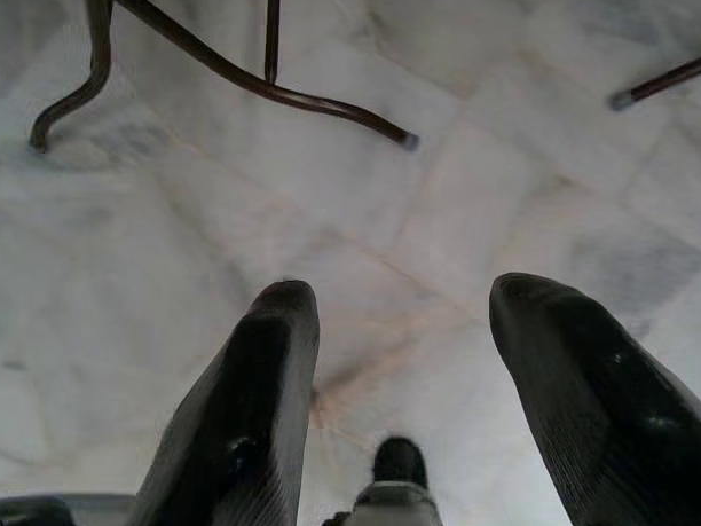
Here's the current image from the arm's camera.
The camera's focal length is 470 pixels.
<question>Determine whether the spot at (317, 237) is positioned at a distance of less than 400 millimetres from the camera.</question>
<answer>no</answer>
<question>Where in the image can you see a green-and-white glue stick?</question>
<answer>no green-and-white glue stick in this image</answer>
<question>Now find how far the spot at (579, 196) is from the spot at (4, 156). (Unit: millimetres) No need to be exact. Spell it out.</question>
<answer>nine hundred ninety-seven millimetres</answer>
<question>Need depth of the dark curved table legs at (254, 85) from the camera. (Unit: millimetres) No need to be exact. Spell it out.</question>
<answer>six hundred twenty-four millimetres</answer>
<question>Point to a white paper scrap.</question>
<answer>white paper scrap not found</answer>
